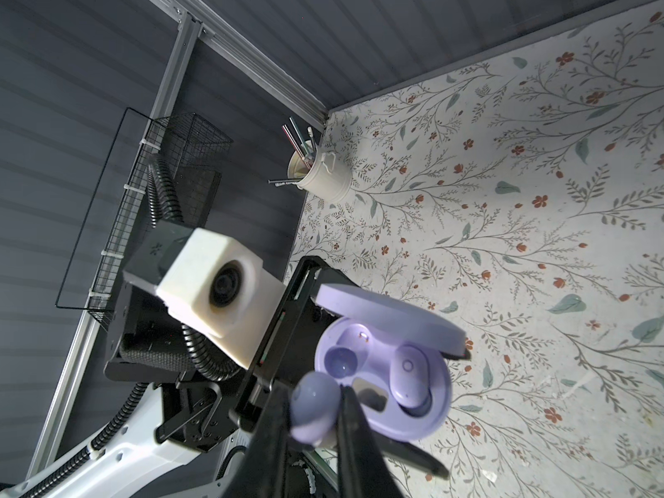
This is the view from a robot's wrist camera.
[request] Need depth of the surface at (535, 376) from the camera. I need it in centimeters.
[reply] 34.1 centimeters from the camera.
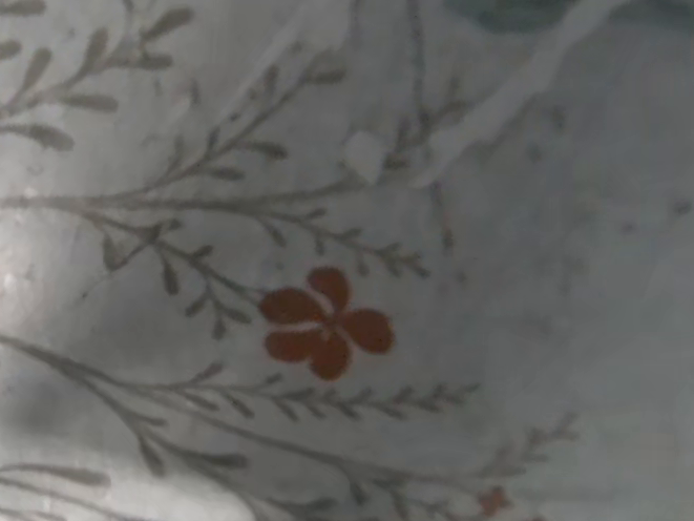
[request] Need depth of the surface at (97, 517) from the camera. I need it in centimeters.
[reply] 9.9 centimeters from the camera.
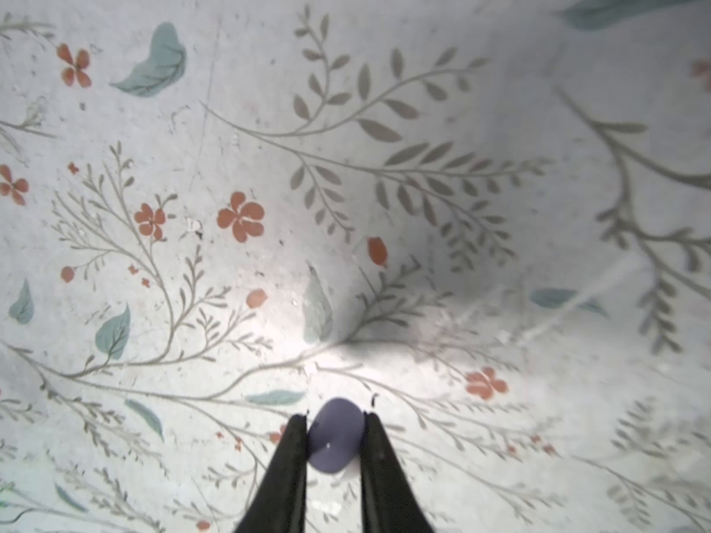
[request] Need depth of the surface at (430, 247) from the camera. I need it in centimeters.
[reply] 9.9 centimeters from the camera.
